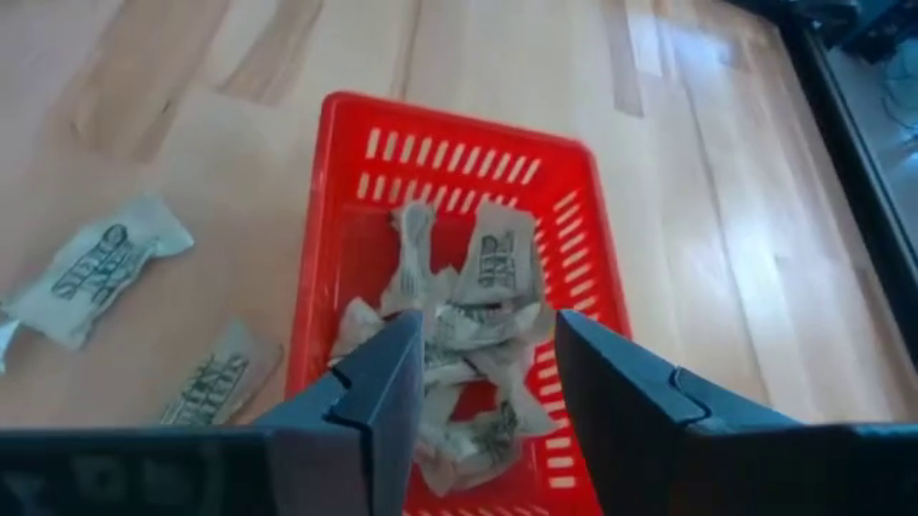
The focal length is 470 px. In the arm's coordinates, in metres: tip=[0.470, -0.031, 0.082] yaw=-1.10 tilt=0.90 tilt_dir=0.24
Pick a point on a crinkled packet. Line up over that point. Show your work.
Crinkled packet: at (495, 277)
Going straight down, the gripper lands at: (419, 410)
Offset right in the image ≈ 0.025 m
Offset up in the image ≈ 0.051 m
Image right, in the arm's axes = (cos(yaw), sin(yaw)) = (cos(-1.10), sin(-1.10)) = (0.454, -0.891)
Image up, in the arm's axes = (-sin(yaw), cos(yaw)) = (0.891, 0.454)
Move = offset right · image right + offset up · image up = 0.025 · (0.454, -0.891) + 0.051 · (0.891, 0.454) = (0.057, 0.001) m
Goal = tip + move = (0.470, -0.031) + (0.057, 0.001) = (0.527, -0.030) m
Length of the move = √(0.057² + 0.001²) = 0.057 m
Already lined up (within 0.02 m)? 0.057 ≥ 0.02, so no
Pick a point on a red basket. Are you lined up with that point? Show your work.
Red basket: at (399, 152)
Going straight down, the gripper lands at: (419, 410)
Offset right in the image ≈ -0.022 m
Offset up in the image ≈ 0.093 m
Image right, in the arm's axes = (cos(yaw), sin(yaw)) = (cos(-1.10), sin(-1.10)) = (0.454, -0.891)
Image up, in the arm's axes = (-sin(yaw), cos(yaw)) = (0.891, 0.454)
Move = offset right · image right + offset up · image up = -0.022 · (0.454, -0.891) + 0.093 · (0.891, 0.454) = (0.073, 0.062) m
Goal = tip + move = (0.470, -0.031) + (0.073, 0.062) = (0.543, 0.031) m
Length of the move = √(0.073² + 0.062²) = 0.096 m
Lined up (within 0.02 m)? 0.096 ≥ 0.02, so no
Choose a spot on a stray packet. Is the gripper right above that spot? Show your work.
Stray packet: at (96, 264)
Going straight down, the gripper lands at: (419, 410)
Offset right in the image ≈ -0.120 m
Offset up in the image ≈ 0.039 m
Image right, in the arm's axes = (cos(yaw), sin(yaw)) = (cos(-1.10), sin(-1.10)) = (0.454, -0.891)
Image up, in the arm's axes = (-sin(yaw), cos(yaw)) = (0.891, 0.454)
Move = offset right · image right + offset up · image up = -0.120 · (0.454, -0.891) + 0.039 · (0.891, 0.454) = (-0.020, 0.125) m
Goal = tip + move = (0.470, -0.031) + (-0.020, 0.125) = (0.450, 0.094) m
Length of the move = √((-0.020)² + 0.125²) = 0.127 m
Lined up (within 0.02 m)? 0.127 ≥ 0.02, so no
